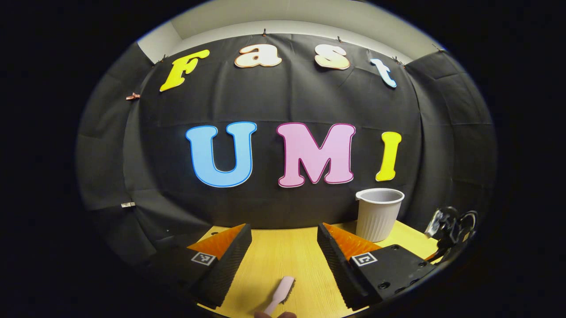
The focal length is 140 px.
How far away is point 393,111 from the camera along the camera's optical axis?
52.4 centimetres

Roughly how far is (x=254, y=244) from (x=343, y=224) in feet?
1.54

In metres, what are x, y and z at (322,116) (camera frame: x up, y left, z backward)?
(0.207, -0.160, -0.524)

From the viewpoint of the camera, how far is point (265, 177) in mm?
565

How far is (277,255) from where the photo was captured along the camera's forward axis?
447mm

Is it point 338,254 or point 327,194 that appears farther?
point 327,194

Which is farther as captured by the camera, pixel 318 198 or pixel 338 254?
pixel 318 198

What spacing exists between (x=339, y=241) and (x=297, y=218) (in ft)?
1.83

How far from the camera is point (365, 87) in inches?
19.61

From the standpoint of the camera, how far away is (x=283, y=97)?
1.660 ft

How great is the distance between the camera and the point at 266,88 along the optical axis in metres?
0.50

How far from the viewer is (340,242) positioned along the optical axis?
97mm

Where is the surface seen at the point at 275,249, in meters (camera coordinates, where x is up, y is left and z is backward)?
(-0.416, 0.029, -0.490)

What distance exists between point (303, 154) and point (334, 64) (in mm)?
521

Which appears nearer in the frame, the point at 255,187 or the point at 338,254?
the point at 338,254

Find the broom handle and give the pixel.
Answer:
[281, 293]

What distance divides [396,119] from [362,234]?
26.44 inches

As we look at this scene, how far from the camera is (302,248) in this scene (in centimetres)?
48.8
